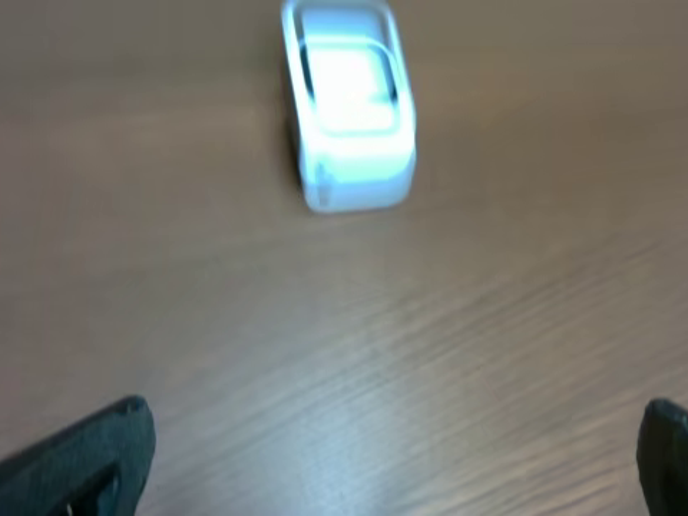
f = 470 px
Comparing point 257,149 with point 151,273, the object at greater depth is point 257,149.
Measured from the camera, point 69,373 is 11.4 inches away.
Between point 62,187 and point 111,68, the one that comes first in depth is point 62,187.
